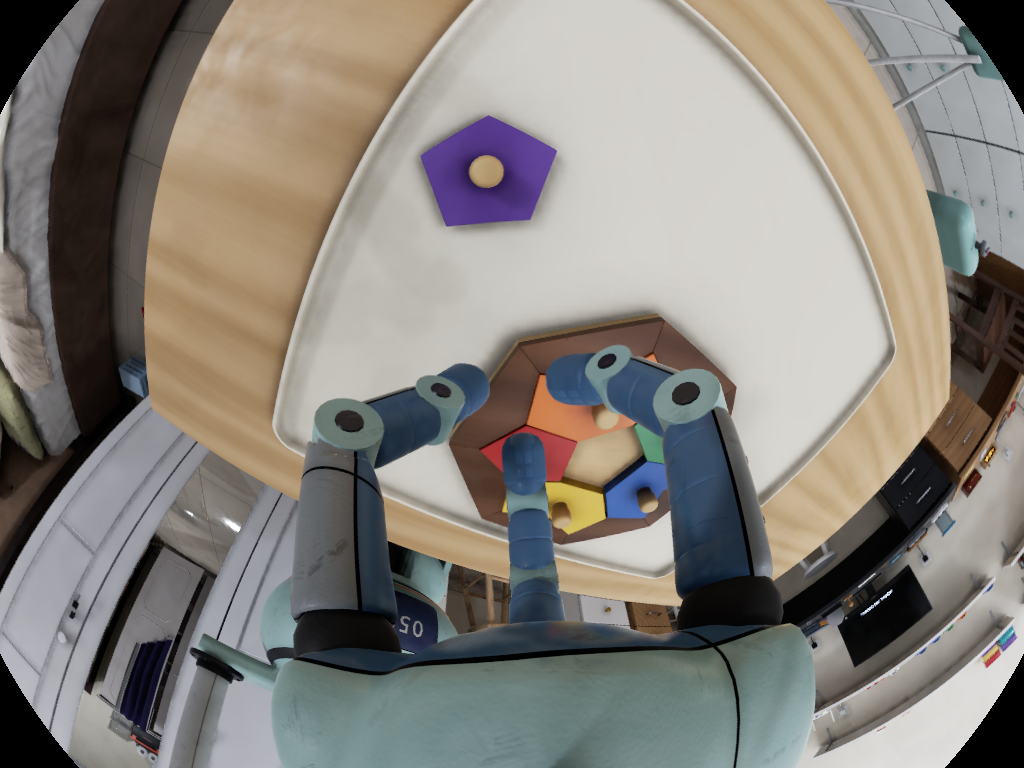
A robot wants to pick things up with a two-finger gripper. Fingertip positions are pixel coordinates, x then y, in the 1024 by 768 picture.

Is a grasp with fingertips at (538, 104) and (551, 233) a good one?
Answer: No

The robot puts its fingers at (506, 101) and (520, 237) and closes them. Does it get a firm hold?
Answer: Yes

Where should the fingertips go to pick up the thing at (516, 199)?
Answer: [[492, 105], [499, 235]]

